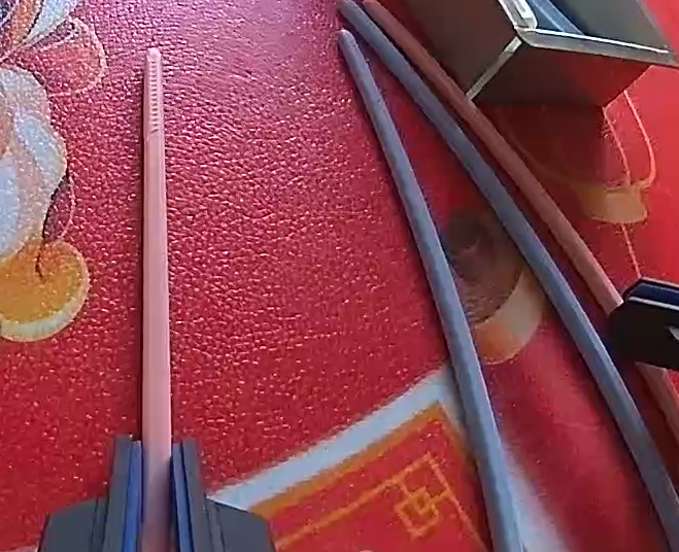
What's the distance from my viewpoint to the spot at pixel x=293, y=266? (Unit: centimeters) 15.5 cm
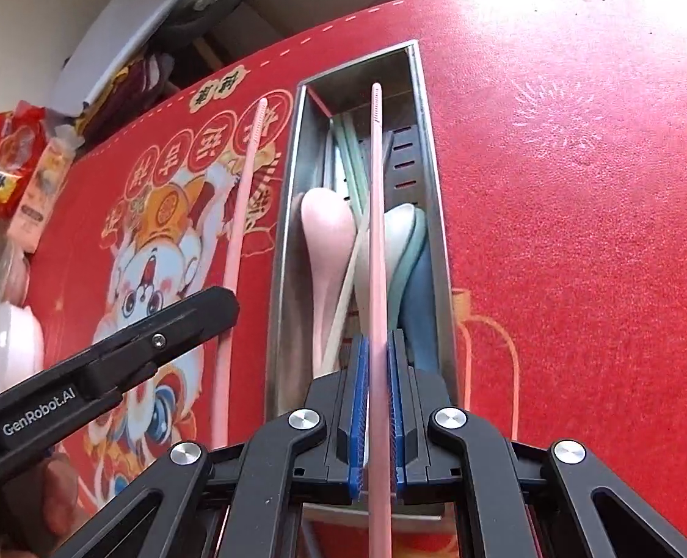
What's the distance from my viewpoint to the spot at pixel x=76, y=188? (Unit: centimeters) 59.7 cm
